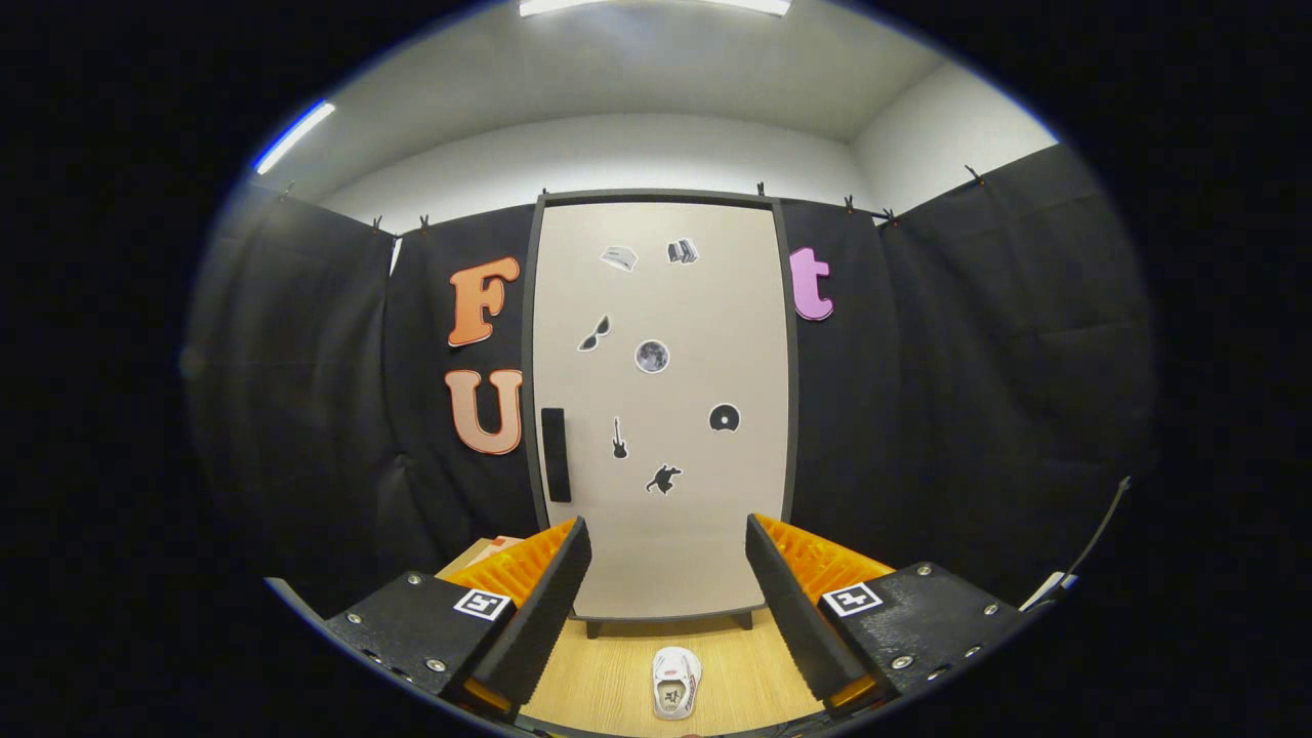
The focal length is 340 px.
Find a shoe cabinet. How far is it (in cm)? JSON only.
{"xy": [661, 410], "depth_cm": 41.7}
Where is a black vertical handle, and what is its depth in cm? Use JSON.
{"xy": [555, 454], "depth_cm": 39.3}
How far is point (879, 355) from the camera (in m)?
1.017
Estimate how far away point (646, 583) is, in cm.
42.3
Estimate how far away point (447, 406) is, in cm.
94.7
